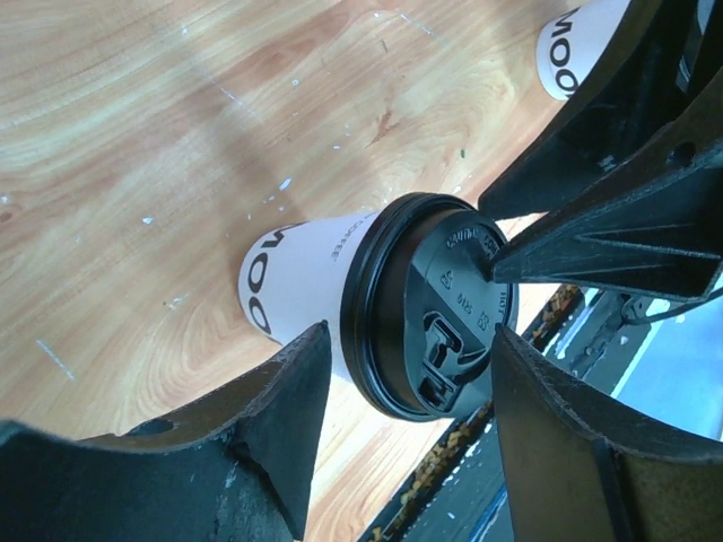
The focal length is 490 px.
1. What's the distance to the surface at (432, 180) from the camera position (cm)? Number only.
32.3
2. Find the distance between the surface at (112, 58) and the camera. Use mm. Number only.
223
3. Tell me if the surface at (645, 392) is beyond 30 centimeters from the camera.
yes
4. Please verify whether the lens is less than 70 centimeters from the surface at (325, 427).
yes
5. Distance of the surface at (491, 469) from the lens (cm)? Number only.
38.9
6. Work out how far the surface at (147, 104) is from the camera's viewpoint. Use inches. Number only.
9.1
